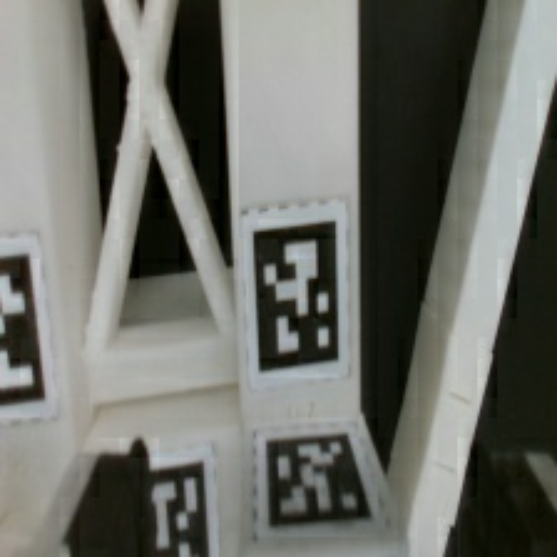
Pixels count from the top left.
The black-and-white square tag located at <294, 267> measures 2.4 cm across.
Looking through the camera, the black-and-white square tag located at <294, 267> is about 9.0 cm away.
